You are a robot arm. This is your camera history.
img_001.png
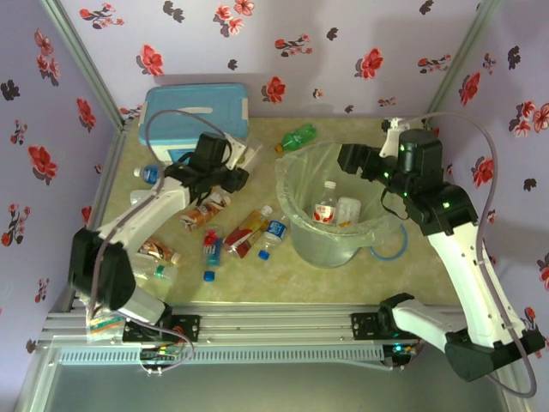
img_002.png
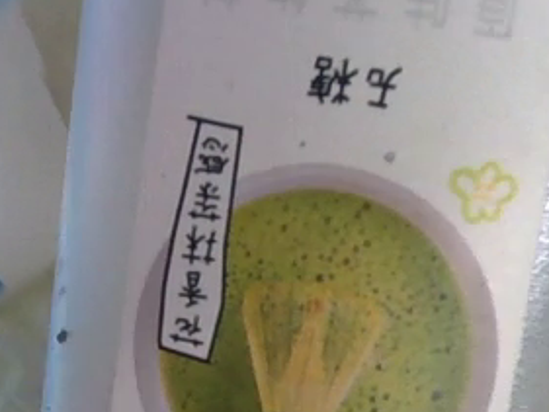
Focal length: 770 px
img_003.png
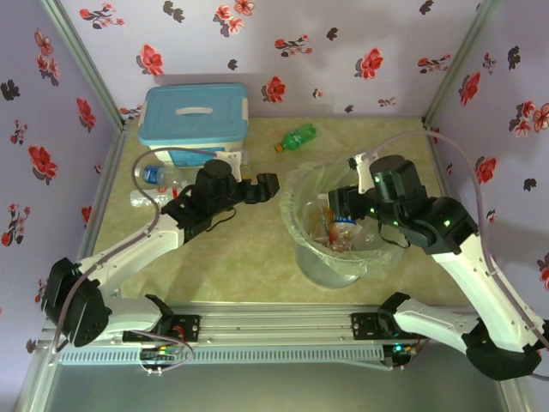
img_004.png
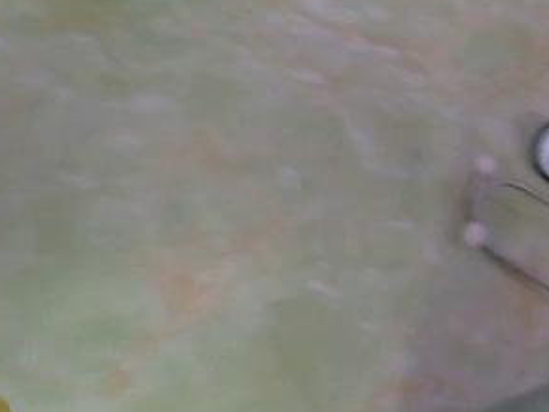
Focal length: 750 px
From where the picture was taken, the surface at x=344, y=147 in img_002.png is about six centimetres away.
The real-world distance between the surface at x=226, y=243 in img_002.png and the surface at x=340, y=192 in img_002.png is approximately one centimetre.
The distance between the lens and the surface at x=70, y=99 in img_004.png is thirty-seven centimetres.
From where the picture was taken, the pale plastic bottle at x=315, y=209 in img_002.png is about six centimetres away.
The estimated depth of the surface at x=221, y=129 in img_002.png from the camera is six centimetres.
